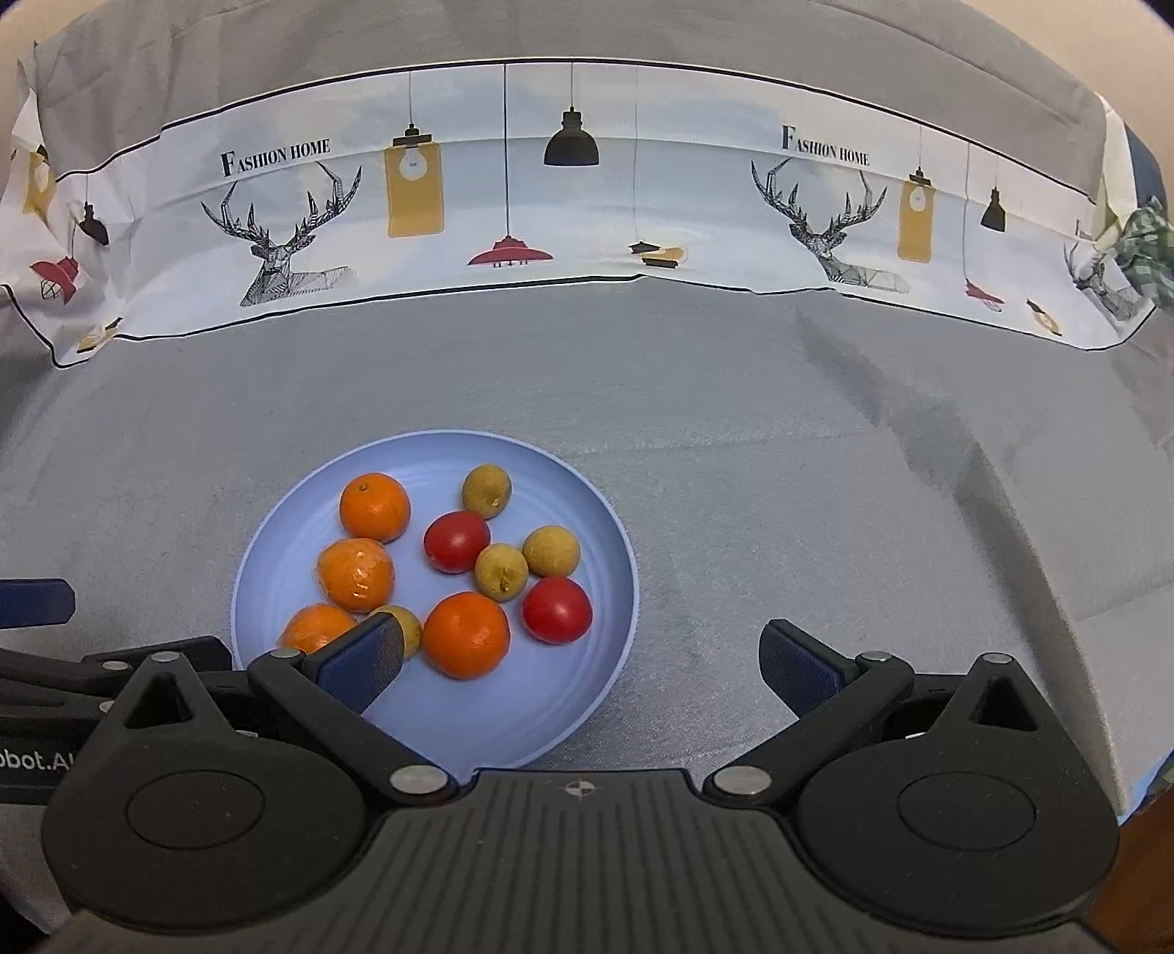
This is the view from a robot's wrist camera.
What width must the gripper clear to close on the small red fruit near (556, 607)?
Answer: 0.031 m
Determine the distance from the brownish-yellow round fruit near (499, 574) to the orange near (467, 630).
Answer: 0.038 m
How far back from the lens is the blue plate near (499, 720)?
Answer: 0.224 m
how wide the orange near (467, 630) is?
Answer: 0.037 m
